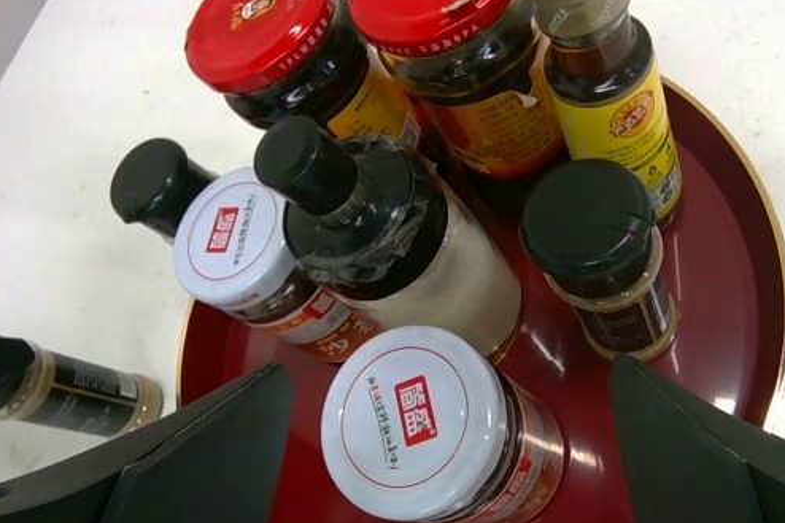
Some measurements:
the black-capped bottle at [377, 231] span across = 2.1 inches
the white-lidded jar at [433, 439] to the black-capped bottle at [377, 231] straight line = 2.8 inches
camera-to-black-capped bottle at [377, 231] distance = 8.2 inches
